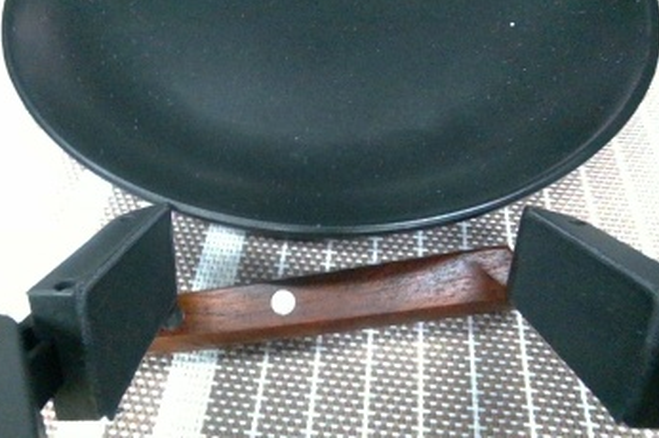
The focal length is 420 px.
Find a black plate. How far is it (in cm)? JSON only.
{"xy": [326, 96], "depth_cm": 13.6}
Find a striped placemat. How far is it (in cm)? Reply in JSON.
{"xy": [431, 389], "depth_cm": 9.9}
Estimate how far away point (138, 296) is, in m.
0.072
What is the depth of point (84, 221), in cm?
12.5
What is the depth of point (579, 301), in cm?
7.1
